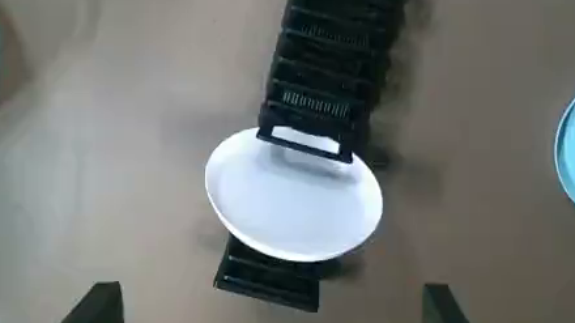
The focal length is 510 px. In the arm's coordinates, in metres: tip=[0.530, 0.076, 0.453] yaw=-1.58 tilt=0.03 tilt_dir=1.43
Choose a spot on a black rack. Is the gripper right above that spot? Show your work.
Black rack: at (335, 43)
Going straight down, the gripper lands at: (308, 118)
Offset right in the picture ≈ 0.029 m
Offset up in the picture ≈ 0.081 m
Picture right, in the arm's axes = (cos(yaw), sin(yaw)) = (cos(-1.58), sin(-1.58)) = (-0.009, -1.000)
Picture up, in the arm's axes = (-sin(yaw), cos(yaw)) = (1.000, -0.009)
Move = offset right · picture right + offset up · picture up = 0.029 · (-0.009, -1.000) + 0.081 · (1.000, -0.009) = (0.081, -0.030) m
Goal = tip + move = (0.530, 0.076) + (0.081, -0.030) = (0.611, 0.046) m
Distance to move = √(0.081² + (-0.030)²) = 0.086 m
Lined up (within 0.02 m)? 0.086 ≥ 0.02, so no
